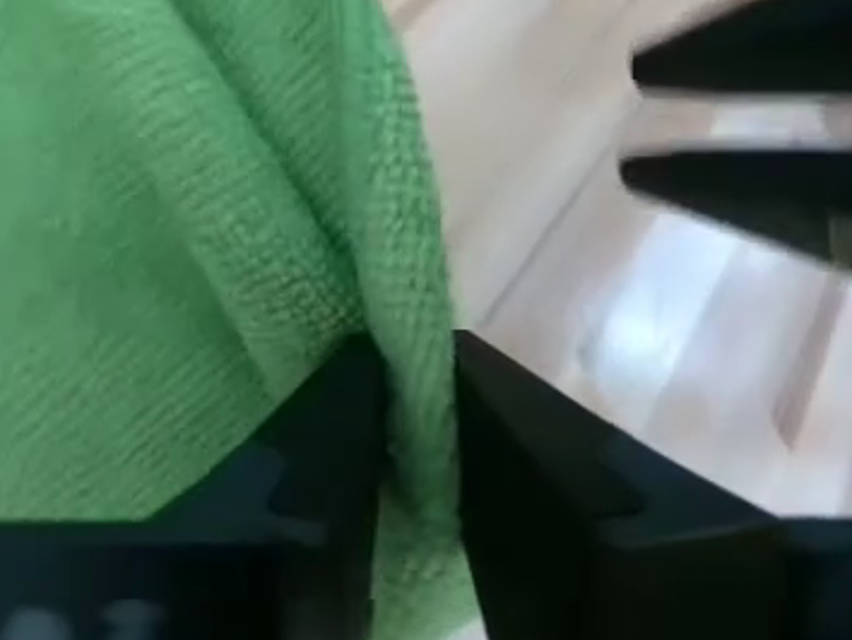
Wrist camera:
Along the direction of approach, how far does the towel at (x=37, y=152) lie ahead of the tips?
Answer:
0.026 m
What lateral offset separates the towel at (x=37, y=152) from the gripper's fingertips?
(A) right 0.058 m
(B) left 0.058 m
Answer:
(B)
For the tool to point directly at the towel at (x=37, y=152), does it move up or down in the camera picture?
(A) up
(B) down
Answer:
(A)
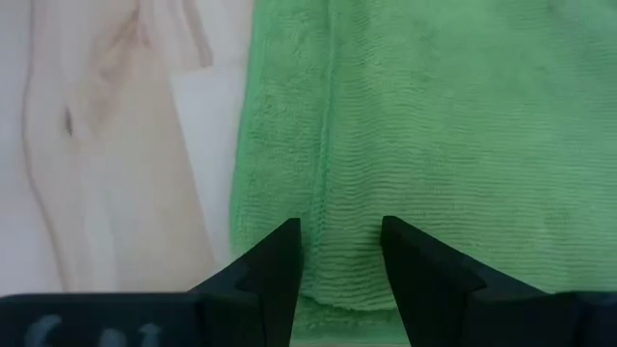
For the tool to point directly at the hem at (x=336, y=288), does it move up or down in the camera picture?
(A) down
(B) up
Answer:
(A)
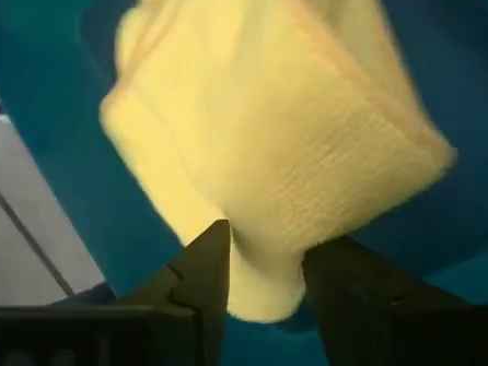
For the tool to point directly at the folded yellow towel at (x=275, y=137), does it move up or down in the camera picture?
(A) up
(B) down
Answer:
(A)
